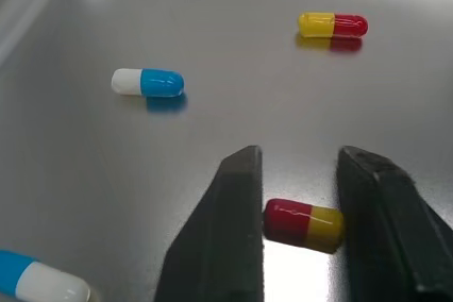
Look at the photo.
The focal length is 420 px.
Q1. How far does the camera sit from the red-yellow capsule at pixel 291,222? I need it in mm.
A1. 93 millimeters.

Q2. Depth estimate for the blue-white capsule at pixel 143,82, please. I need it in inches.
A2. 4 inches.

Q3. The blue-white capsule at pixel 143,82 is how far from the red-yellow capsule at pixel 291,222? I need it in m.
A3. 0.06 meters.

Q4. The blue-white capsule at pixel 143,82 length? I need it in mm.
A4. 21 millimeters.

